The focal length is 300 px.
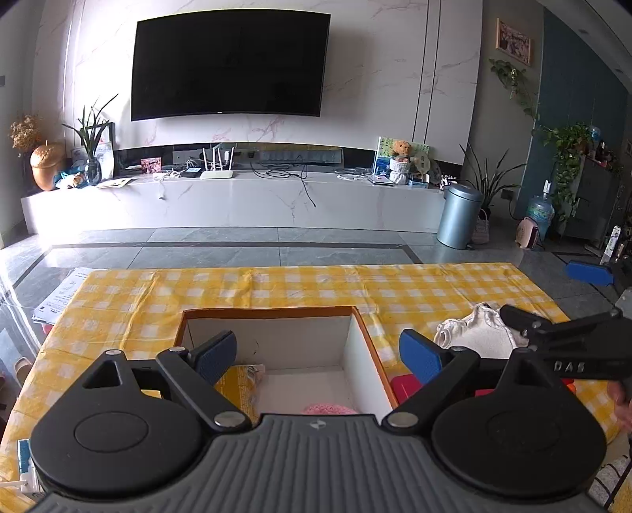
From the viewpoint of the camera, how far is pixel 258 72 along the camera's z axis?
1378 millimetres

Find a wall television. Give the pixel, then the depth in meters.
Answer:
(230, 64), 1.327 meters

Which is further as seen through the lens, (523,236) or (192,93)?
(523,236)

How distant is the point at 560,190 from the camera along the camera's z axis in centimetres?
203.7

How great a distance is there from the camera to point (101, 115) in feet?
4.451

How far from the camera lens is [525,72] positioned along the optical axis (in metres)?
1.613

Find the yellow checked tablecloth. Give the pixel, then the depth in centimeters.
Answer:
[309,283], 57.6 centimeters

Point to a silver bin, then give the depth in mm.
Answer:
(458,218), 1682 mm

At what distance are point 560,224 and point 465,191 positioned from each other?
1.569 meters

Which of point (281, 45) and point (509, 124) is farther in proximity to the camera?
point (509, 124)

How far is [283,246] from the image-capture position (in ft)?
5.078

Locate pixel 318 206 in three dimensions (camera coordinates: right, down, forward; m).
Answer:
(0.005, -0.333, 1.716)

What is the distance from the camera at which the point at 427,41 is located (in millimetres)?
1461

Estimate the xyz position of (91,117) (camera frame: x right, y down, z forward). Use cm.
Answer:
(-146.9, -95.6, 131.5)

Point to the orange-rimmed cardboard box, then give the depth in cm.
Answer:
(269, 311), 33.3 cm

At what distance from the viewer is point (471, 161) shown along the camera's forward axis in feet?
6.445

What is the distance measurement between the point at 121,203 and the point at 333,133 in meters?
1.390

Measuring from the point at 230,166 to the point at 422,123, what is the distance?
4.282 ft

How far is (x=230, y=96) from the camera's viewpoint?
1429 millimetres

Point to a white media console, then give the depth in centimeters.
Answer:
(237, 197), 160.3 centimeters

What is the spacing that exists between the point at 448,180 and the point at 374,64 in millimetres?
948

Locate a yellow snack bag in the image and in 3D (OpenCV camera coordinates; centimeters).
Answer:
(237, 381), at (-9.0, 13.4, 30.7)
